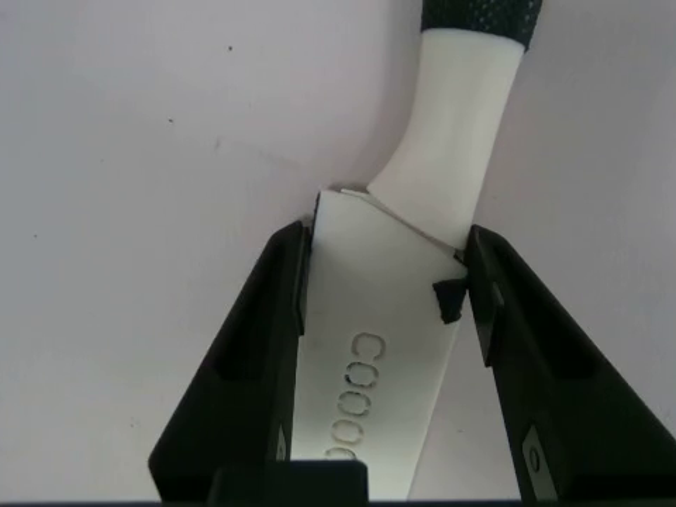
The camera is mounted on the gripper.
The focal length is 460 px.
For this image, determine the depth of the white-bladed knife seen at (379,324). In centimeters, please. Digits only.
12
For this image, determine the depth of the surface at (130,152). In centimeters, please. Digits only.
11
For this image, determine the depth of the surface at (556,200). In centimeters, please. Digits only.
11
